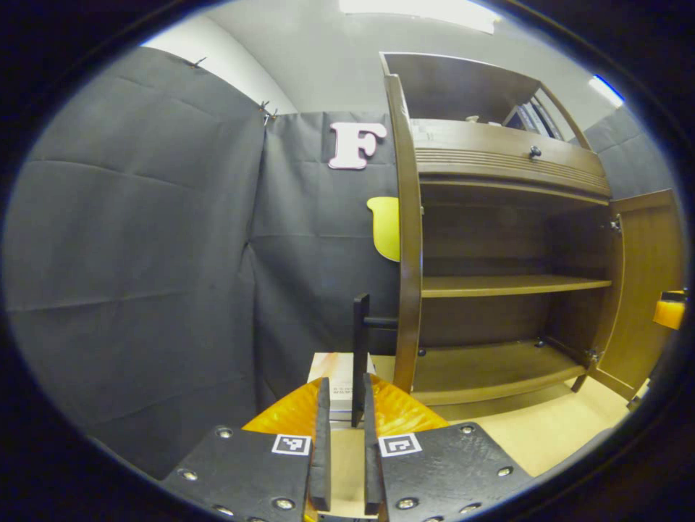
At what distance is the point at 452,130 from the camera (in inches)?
14.69

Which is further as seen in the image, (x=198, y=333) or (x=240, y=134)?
(x=240, y=134)

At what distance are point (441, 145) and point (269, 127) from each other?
1.053 meters

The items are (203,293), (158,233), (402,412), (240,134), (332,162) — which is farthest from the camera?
(332,162)

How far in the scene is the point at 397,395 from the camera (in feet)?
0.324

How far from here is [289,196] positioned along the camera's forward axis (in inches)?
38.54

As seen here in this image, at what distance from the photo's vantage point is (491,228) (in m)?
0.691

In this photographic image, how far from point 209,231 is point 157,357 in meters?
0.507

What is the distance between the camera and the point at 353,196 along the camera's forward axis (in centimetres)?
103.4

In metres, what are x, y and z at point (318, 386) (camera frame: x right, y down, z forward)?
(-0.016, 0.081, 0.113)

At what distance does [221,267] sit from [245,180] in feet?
1.460

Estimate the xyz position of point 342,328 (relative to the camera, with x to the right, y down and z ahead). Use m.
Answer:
(-0.020, 0.335, 0.972)

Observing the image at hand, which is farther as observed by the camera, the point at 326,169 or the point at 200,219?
the point at 326,169

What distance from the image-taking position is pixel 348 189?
103.6 centimetres

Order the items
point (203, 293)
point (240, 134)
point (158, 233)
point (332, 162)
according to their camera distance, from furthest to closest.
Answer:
point (332, 162), point (240, 134), point (203, 293), point (158, 233)

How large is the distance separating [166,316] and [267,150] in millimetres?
956

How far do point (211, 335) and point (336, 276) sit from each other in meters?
0.568

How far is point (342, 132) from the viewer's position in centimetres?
107.3

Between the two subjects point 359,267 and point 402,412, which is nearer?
point 402,412

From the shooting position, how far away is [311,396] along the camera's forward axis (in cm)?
10.1

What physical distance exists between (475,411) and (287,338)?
2.610 feet

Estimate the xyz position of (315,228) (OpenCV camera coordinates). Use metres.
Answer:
(-0.139, -0.162, 0.987)

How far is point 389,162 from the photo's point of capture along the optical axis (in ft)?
3.535
